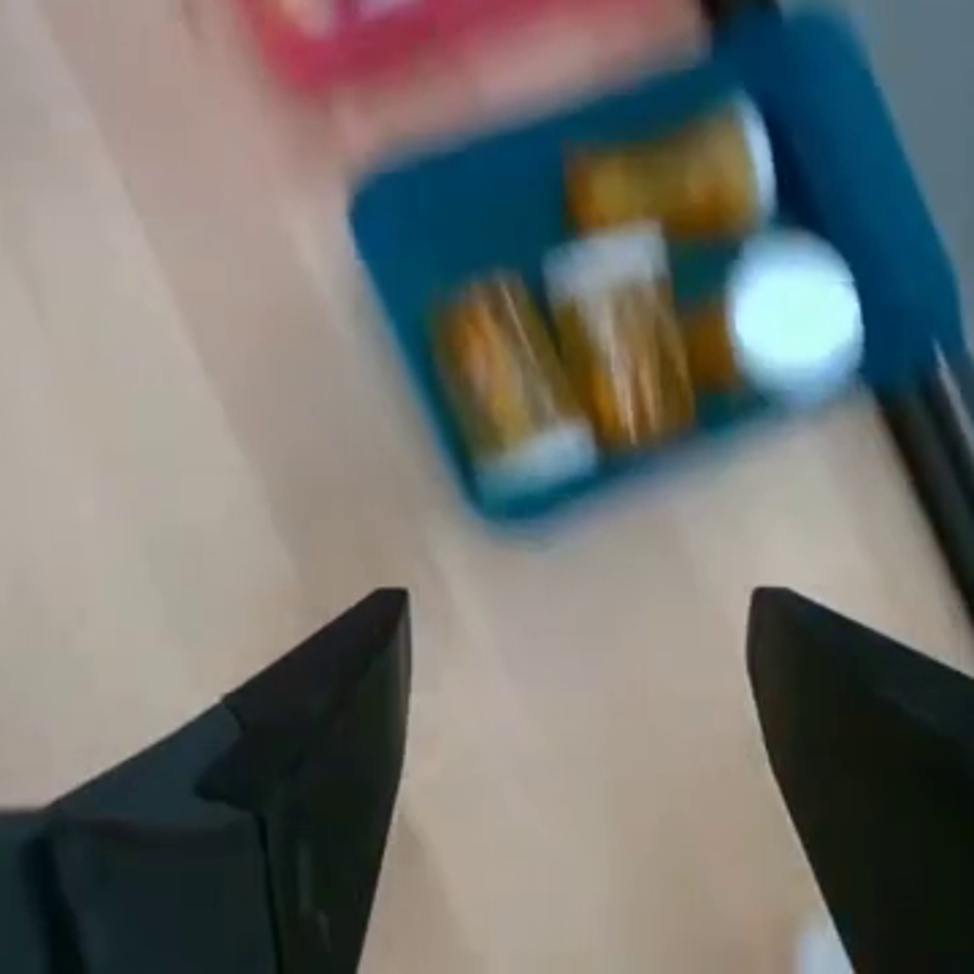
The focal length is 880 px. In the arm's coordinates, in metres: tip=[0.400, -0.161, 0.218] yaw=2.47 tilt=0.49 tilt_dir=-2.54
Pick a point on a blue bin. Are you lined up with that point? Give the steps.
Blue bin: at (458, 212)
Spot straight below the gripper: (420, 599)
Gap right in the picture ≈ 0.009 m
Gap up in the picture ≈ 0.138 m
Picture right, in the arm's axes = (cos(yaw), sin(yaw)) = (cos(2.47), sin(2.47)) = (-0.783, 0.622)
Picture up, in the arm's axes = (-sin(yaw), cos(yaw)) = (-0.622, -0.783)
Move = gap right × picture right + gap up × picture up = 0.009 × (-0.783, 0.622) + 0.138 × (-0.622, -0.783) = (-0.093, -0.102) m
Target = tip + move = (0.400, -0.161) + (-0.093, -0.102) = (0.307, -0.263) m
Length of the move = √((-0.093)² + (-0.102)²) = 0.138 m
Lined up (within 0.02 m)? 0.138 ≥ 0.02, so no
